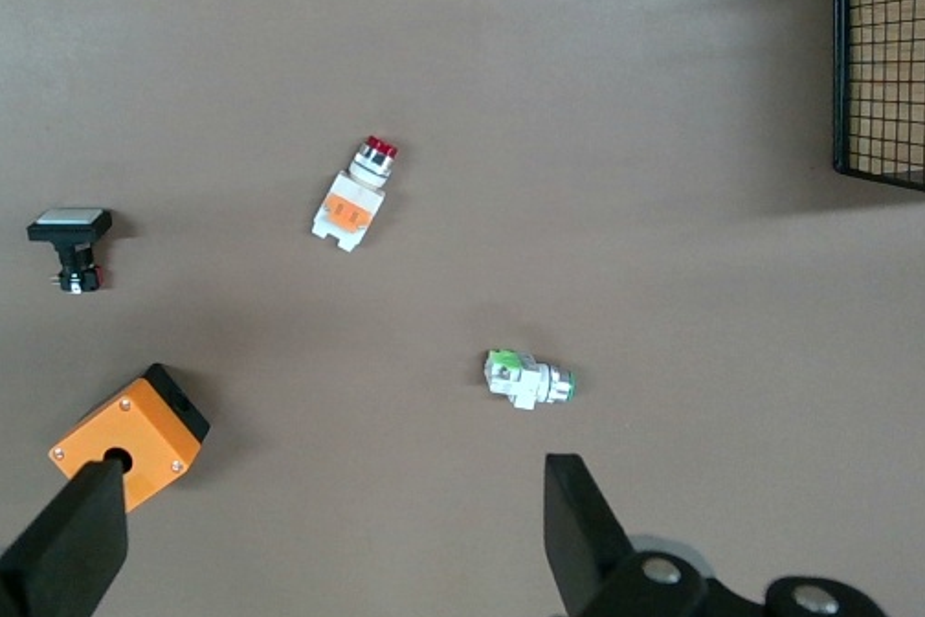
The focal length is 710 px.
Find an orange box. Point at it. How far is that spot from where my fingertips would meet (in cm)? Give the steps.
Where the fingertips would meet: at (339, 473), depth ≈ 16.4 cm
Orange box: at (127, 439), depth ≈ 50.4 cm
Forward = object depth - fingertip depth = 50.4 - 16.4 = 34.0 cm
Right of the fingertips ≈ -17.2 cm
Down from the fingertips ≈ 10.5 cm
Distance = sqrt(forward^2 + right^2 + down^2) = sqrt(34.0^2 + (-17.2)^2 + 10.5^2) = 39.5 cm
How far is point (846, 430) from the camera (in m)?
0.558
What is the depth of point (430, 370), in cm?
55.7
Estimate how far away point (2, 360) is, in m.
0.564
